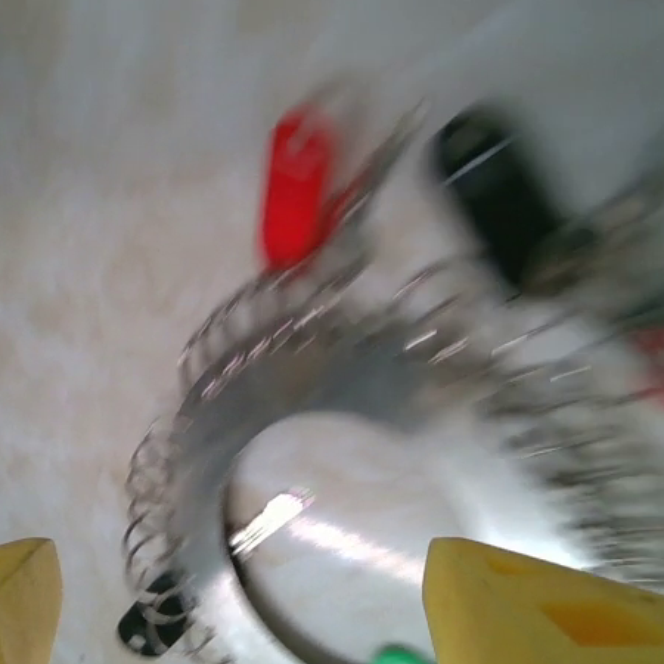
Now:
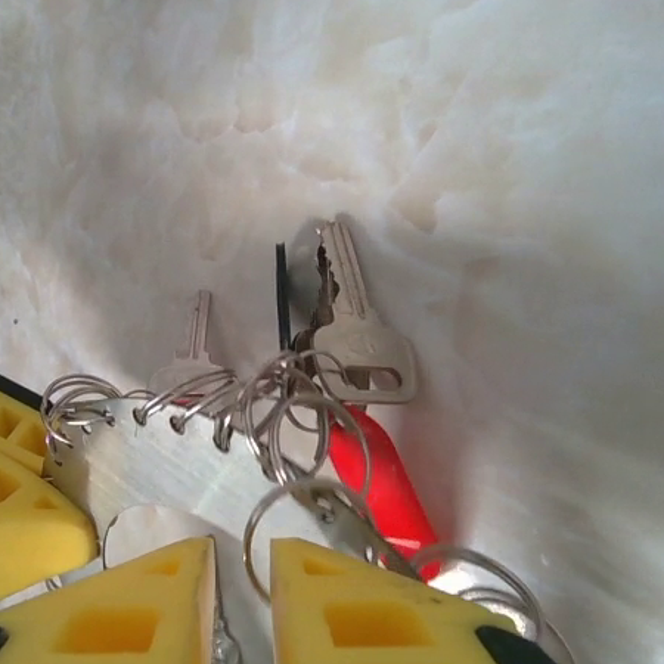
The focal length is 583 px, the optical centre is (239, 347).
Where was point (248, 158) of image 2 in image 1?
[195, 212]
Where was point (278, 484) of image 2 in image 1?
moved
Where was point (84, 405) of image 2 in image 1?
moved
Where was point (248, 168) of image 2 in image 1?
[197, 222]
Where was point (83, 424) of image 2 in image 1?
moved
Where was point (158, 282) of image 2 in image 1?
[103, 343]
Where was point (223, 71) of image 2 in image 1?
[147, 129]
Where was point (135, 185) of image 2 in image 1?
[51, 247]
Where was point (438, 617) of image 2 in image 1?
on the gripper
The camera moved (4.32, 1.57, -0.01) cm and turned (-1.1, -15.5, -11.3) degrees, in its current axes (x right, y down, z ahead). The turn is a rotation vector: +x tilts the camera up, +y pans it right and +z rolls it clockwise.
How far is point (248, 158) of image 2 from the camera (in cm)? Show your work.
Same point in image 1: (195, 212)
Lens distortion: small
With the camera's turn undone = (195, 212) rotated by (1.1, 15.5, 11.3) degrees = (383, 207)
Parallax in x = 383 − 248 = 135 px
Pixels from centre = 383 − 239 = 144 px
Depth = (focal length × move right − pixels from centre × move ahead) ÷ parallax = (583 × 4.32 − 144 × (-0.01)) ÷ 135 = (2518.56 − (-1.44)) ÷ 135 = 2520 ÷ 135 = 18.7 cm
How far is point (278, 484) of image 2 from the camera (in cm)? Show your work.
Same point in image 1: it moved, so can't triangulate
Depth by eye ≈ 10.7 cm
